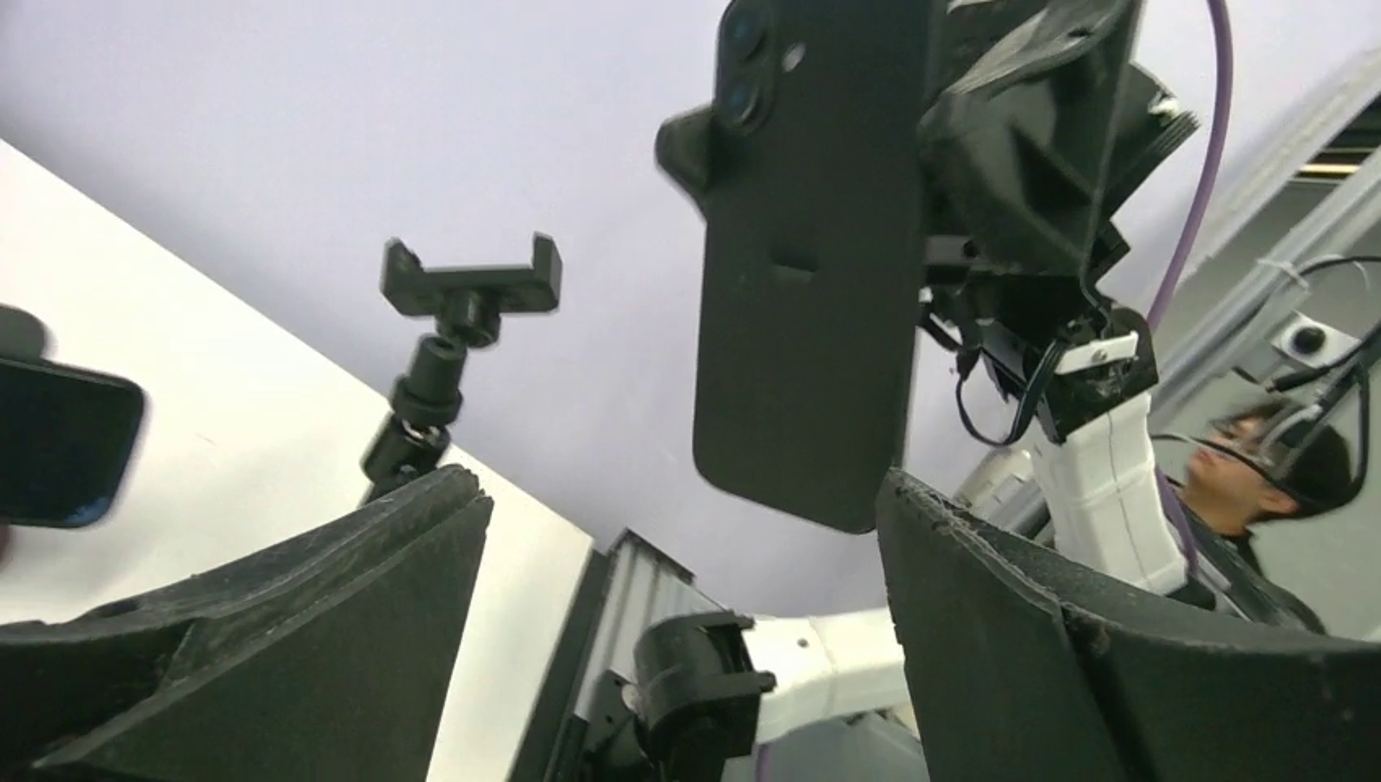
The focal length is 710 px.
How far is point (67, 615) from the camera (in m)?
0.359
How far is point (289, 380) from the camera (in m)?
0.614
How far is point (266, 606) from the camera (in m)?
0.076
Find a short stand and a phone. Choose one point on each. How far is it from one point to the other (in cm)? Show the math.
Short stand: pixel (468, 297), depth ≈ 29.2 cm
Phone: pixel (69, 408), depth ≈ 32.4 cm
Gap across the image ≈ 20.2 cm
Depth gap = 32.4 − 29.2 = 3.2 cm
Distance = √(gap across the image² + depth gap²) = √(20.2² + 3.2²) = 20.5 cm
